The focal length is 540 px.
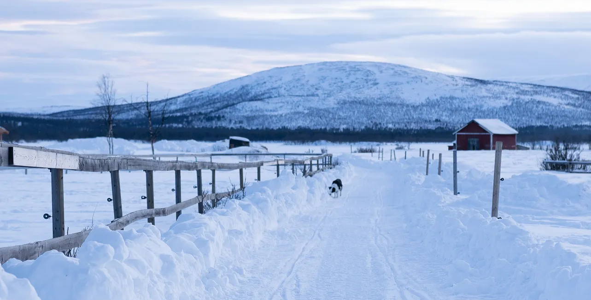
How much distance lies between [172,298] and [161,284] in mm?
179

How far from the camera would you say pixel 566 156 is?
31.5 meters

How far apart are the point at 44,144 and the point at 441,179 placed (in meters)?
58.3

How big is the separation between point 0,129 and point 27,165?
2176 inches

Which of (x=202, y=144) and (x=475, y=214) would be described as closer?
(x=475, y=214)

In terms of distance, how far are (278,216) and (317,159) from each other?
506 inches

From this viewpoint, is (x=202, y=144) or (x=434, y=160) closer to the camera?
(x=434, y=160)

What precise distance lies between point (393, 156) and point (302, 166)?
18417 mm

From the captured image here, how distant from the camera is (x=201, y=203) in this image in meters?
10.6

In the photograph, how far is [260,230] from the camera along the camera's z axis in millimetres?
9891

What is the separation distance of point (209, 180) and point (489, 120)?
47.4 m

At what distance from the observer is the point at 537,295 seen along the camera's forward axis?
5842mm

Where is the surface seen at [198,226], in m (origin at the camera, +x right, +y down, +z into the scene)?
(-1.40, 1.12, 7.81)

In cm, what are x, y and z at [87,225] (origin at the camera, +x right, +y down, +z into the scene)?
(-488, 178, 1264)

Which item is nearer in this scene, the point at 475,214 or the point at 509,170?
the point at 475,214

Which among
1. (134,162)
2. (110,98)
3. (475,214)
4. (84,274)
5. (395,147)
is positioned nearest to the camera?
(84,274)

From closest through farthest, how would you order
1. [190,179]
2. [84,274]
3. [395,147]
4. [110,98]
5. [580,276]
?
[84,274] < [580,276] < [190,179] < [110,98] < [395,147]

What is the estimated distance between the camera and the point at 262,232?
9914 millimetres

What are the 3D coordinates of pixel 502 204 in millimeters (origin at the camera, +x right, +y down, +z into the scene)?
(5795, 1533, 15074)

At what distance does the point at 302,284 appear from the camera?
6.65 meters

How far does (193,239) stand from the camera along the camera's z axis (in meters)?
7.20

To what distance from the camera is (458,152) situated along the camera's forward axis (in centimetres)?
5902

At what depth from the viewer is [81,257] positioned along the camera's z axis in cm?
483
